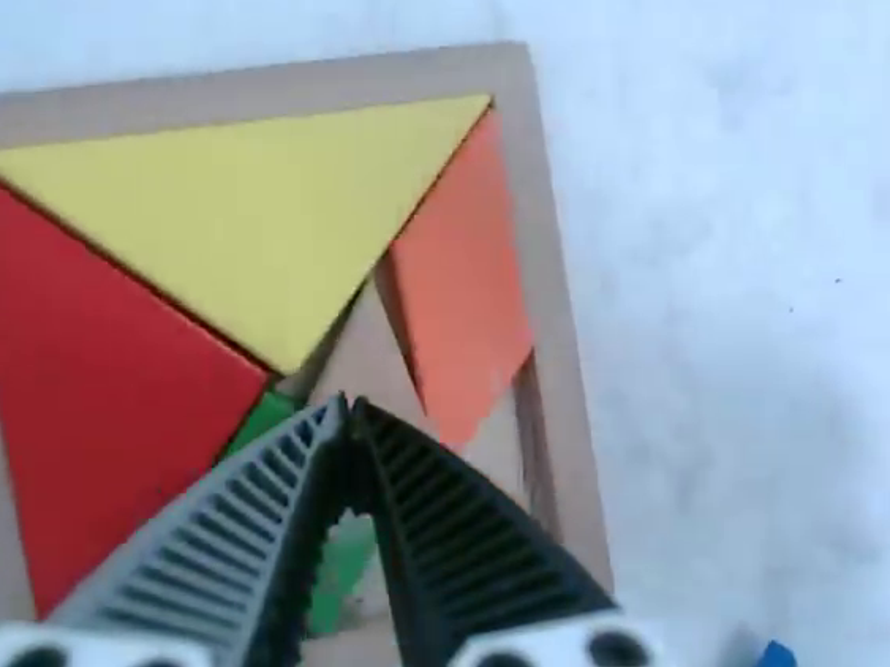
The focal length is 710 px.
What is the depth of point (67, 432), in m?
0.13
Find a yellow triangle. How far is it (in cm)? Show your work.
Pixel: (233, 203)
Edges: (230, 122), (257, 357)
Apparent size = √((257 - 230)² + (357 - 122)²) = 237 px
Physical size ≈ 4.5 cm
Distance = focal length · physical size / apparent size = 710 · 4.5 / 237 = 13.5 cm
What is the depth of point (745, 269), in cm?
16.4
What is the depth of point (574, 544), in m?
0.15
